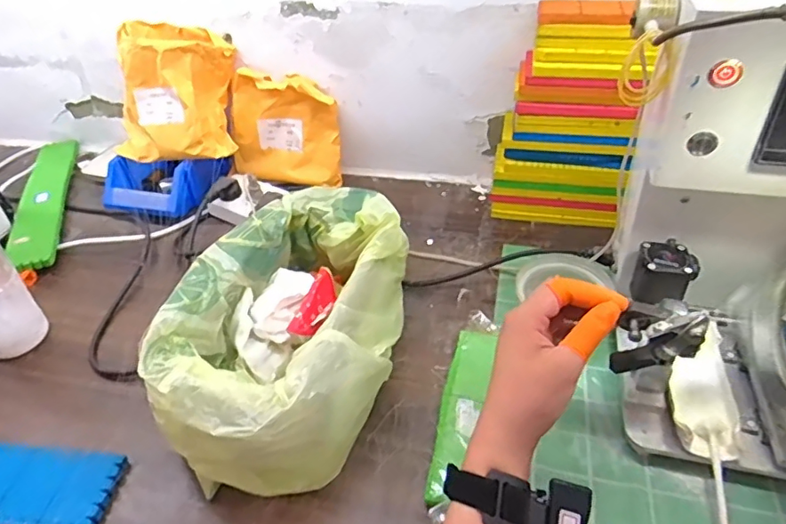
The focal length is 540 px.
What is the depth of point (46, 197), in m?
0.81
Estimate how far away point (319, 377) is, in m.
0.48
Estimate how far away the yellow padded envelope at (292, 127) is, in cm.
80.7
